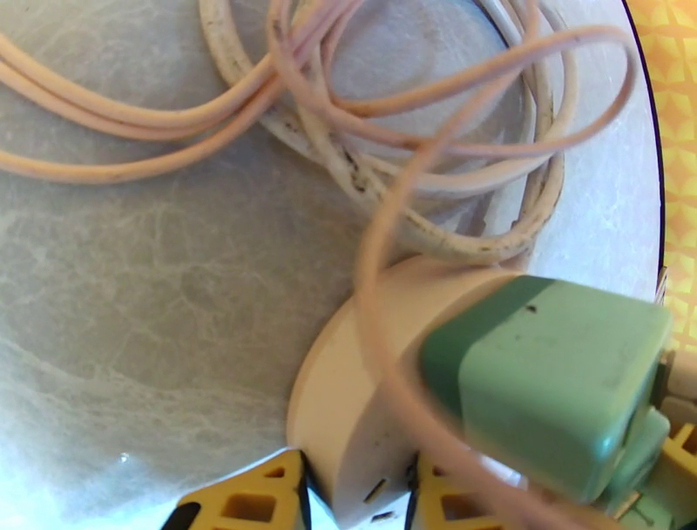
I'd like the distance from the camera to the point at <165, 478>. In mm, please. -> 77
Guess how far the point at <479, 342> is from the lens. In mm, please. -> 68
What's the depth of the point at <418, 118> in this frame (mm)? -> 92
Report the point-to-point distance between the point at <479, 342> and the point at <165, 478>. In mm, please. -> 86
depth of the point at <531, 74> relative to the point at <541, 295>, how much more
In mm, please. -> 33
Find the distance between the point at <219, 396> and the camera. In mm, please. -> 81
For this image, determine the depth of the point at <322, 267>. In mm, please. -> 87
